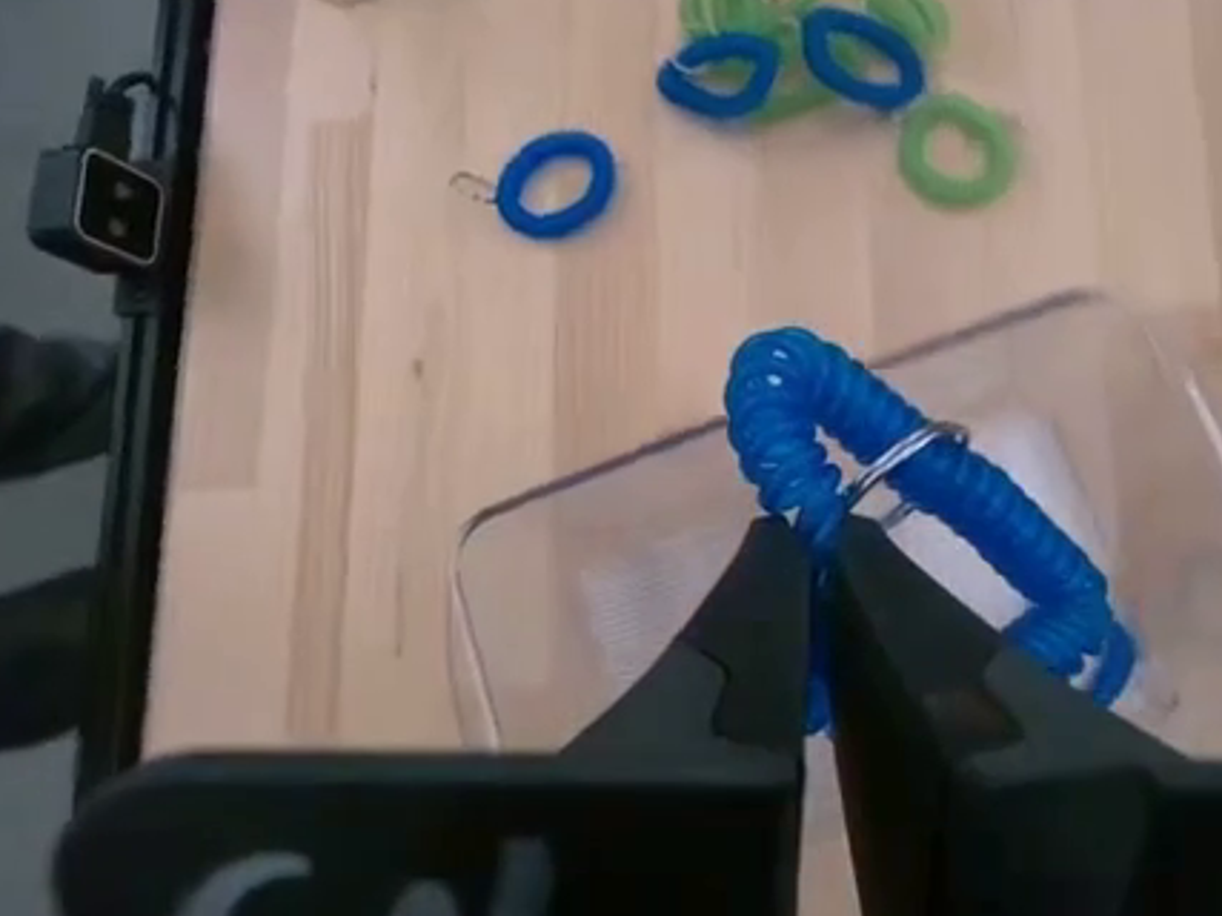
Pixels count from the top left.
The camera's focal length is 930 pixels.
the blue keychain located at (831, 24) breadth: 6 centimeters
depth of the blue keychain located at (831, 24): 40 centimeters
